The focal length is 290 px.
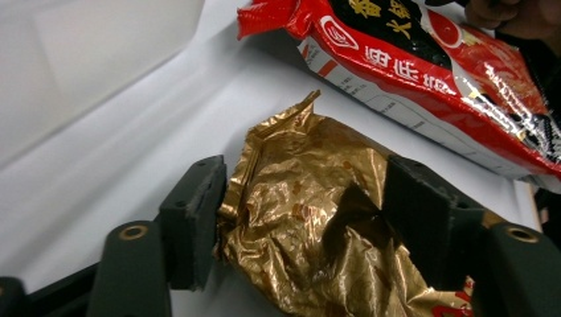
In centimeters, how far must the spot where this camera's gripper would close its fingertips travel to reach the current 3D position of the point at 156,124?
6.5

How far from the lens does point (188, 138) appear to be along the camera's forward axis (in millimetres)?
122

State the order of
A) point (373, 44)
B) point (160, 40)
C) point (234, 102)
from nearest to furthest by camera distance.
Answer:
point (160, 40) → point (234, 102) → point (373, 44)

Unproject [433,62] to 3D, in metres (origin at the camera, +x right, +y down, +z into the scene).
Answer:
(0.095, -0.060, 0.178)

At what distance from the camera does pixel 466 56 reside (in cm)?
20.2

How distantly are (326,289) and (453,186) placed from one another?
0.141 ft

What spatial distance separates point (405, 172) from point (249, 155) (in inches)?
1.86

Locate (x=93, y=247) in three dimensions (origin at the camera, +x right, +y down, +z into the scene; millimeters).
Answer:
(-59, 28, 89)

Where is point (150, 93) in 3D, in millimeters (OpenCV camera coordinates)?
(-57, -29, 126)

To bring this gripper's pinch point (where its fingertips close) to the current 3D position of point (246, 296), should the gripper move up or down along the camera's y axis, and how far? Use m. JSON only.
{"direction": "down", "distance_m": 0.039}

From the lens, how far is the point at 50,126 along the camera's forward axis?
0.093m

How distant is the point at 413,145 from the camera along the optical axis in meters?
0.181

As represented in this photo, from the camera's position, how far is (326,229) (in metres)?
0.079

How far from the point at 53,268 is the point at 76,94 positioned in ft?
0.177

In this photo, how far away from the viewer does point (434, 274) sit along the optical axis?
0.071 m

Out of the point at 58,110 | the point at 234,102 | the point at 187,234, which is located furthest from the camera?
the point at 234,102

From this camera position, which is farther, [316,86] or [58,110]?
[316,86]

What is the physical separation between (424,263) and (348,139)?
0.046 metres

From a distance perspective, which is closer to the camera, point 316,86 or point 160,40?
point 160,40

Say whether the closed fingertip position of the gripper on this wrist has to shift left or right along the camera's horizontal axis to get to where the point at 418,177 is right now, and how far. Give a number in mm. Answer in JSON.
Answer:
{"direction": "right", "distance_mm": 29}

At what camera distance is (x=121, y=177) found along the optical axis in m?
0.103

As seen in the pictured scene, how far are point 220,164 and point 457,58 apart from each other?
190mm

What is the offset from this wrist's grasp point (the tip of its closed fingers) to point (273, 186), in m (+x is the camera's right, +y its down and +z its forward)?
(-0.012, 0.001, -0.030)

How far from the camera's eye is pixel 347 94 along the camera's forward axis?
0.592 feet

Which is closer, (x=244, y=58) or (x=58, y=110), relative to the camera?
(x=58, y=110)

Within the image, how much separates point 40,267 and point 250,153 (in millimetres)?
69

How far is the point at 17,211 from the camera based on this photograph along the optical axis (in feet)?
0.284
